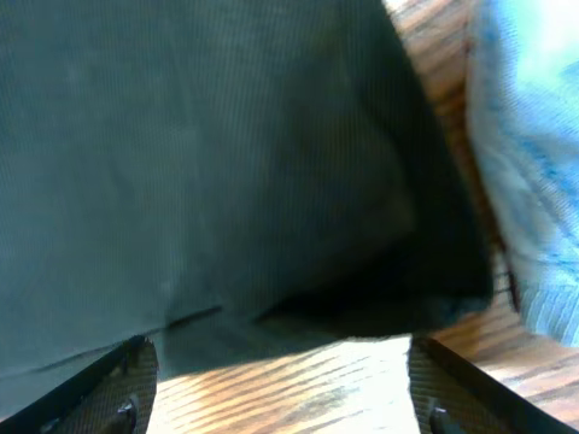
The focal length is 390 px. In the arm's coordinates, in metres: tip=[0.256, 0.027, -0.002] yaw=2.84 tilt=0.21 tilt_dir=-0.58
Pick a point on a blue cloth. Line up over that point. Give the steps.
Blue cloth: at (571, 86)
Where the gripper would land: (288, 337)
Error right in the picture ≈ 0.048 m
Error up in the picture ≈ 0.064 m
Picture right, in the arm's axes = (cos(yaw), sin(yaw)) = (cos(2.84), sin(2.84)) = (-0.955, 0.297)
Picture up, in the arm's axes = (-sin(yaw), cos(yaw)) = (-0.297, -0.955)
Move = error right × picture right + error up × picture up = 0.048 × (-0.955, 0.297) + 0.064 × (-0.297, -0.955) = (-0.065, -0.047) m
Target = tip + move = (0.256, 0.027) + (-0.065, -0.047) = (0.191, -0.020) m
Distance to move = √((-0.065)² + (-0.047)²) = 0.080 m
Lined up already (within 0.02 m)? 0.080 ≥ 0.02, so no
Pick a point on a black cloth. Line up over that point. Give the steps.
Black cloth: at (180, 180)
Where the gripper would land: (288, 337)
Error right in the picture ≈ -0.027 m
Error up in the picture ≈ 0.041 m
Picture right, in the arm's axes = (cos(yaw), sin(yaw)) = (cos(2.84), sin(2.84)) = (-0.955, 0.297)
Picture up, in the arm's axes = (-sin(yaw), cos(yaw)) = (-0.297, -0.955)
Move = error right × picture right + error up × picture up = -0.027 × (-0.955, 0.297) + 0.041 × (-0.297, -0.955) = (0.014, -0.047) m
Target = tip + move = (0.256, 0.027) + (0.014, -0.047) = (0.270, -0.020) m
Distance to move = √(0.014² + (-0.047)²) = 0.049 m
Lined up already (within 0.02 m)? 0.049 ≥ 0.02, so no
